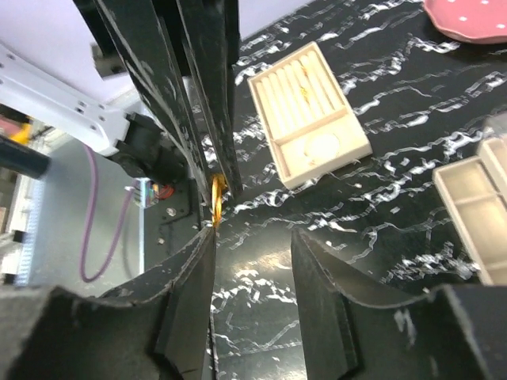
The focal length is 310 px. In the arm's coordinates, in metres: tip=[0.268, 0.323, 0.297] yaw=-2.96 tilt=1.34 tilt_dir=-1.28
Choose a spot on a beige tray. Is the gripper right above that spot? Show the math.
Beige tray: pixel (315, 136)
Going straight down, the gripper lands at: (348, 298)
Offset right in the image ≈ -0.018 m
Offset up in the image ≈ 0.242 m
Image right, in the arm's axes = (cos(yaw), sin(yaw)) = (cos(-2.96), sin(-2.96)) = (-0.984, -0.181)
Image up, in the arm's axes = (-sin(yaw), cos(yaw)) = (0.181, -0.984)
Move = offset right × image right + offset up × image up = -0.018 × (-0.984, -0.181) + 0.242 × (0.181, -0.984) = (0.062, -0.235) m
Goal = tip + move = (0.268, 0.323) + (0.062, -0.235) = (0.330, 0.088) m
Length of the move = √(0.062² + (-0.235)²) = 0.243 m
Lined up (within 0.02 m)? 0.243 ≥ 0.02, so no
